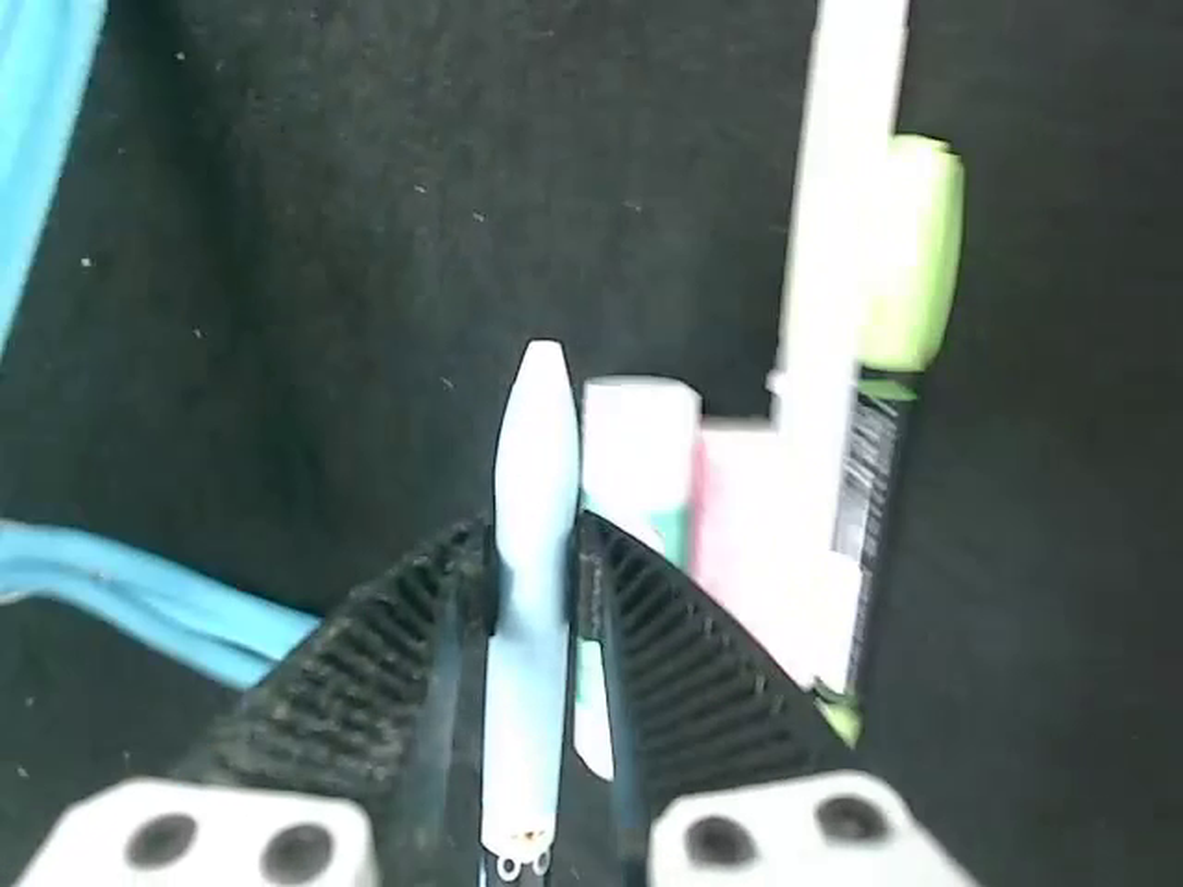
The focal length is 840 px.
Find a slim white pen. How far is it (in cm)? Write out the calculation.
Position in the image: (536, 475)
Edge pixels: (499, 610), (568, 613)
Size in pixels = √((568 − 499)² + (613 − 610)²) = 69 px
Real size ≈ 1.1 cm
Depth = focal length × real size ÷ size in pixels = 840 × 1.1 ÷ 69 = 13.4 cm
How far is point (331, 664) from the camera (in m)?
0.10
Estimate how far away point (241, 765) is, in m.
0.08
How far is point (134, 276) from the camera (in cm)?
17.0
